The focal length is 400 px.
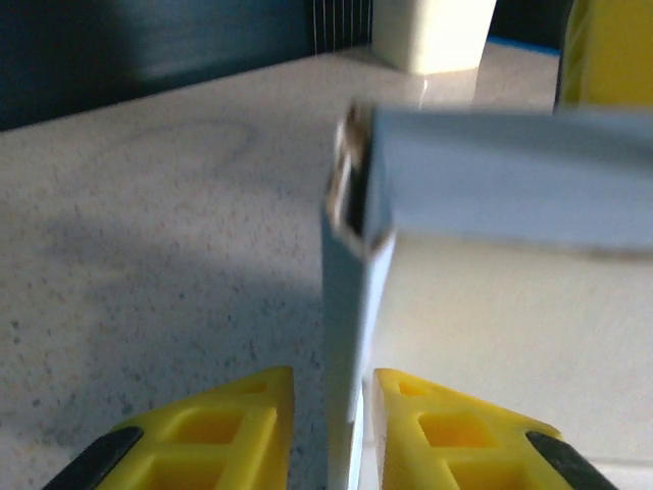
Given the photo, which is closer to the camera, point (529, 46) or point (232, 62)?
point (232, 62)

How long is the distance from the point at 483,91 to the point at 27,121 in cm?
48.9

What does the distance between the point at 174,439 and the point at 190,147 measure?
315mm

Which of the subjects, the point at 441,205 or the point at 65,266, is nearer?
the point at 441,205

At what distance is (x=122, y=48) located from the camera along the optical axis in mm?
430

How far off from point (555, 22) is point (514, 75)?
0.205 meters

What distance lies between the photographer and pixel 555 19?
59.8 cm

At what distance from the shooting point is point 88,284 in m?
0.215

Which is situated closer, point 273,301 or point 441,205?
point 441,205

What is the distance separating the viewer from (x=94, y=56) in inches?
16.38

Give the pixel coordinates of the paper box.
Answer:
[352, 296]

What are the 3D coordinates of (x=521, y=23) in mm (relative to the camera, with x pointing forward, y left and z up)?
(636, -316, 356)

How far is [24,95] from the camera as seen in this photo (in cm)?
39.4

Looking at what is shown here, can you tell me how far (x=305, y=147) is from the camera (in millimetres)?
340

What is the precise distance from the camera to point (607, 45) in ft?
0.268

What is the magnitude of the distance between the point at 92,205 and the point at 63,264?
0.062 meters

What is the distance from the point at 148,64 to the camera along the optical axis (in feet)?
1.491

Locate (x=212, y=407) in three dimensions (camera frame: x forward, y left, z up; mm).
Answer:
(70, 20, -29)
